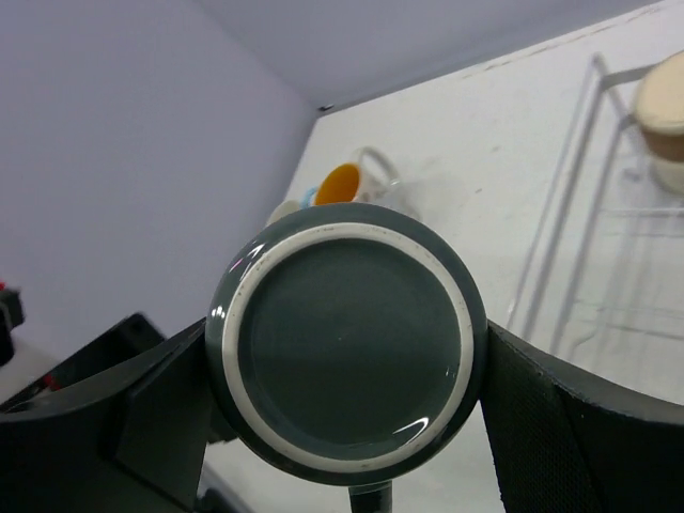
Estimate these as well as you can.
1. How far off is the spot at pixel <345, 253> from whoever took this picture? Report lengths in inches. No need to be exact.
4 inches
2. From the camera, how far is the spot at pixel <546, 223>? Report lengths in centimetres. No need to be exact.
43 centimetres
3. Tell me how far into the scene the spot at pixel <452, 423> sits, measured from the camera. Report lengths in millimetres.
111 millimetres
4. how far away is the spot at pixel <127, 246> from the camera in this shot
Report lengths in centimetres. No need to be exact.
73 centimetres
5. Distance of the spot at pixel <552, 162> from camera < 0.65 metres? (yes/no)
yes
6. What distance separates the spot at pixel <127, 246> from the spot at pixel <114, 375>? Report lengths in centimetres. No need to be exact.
72 centimetres
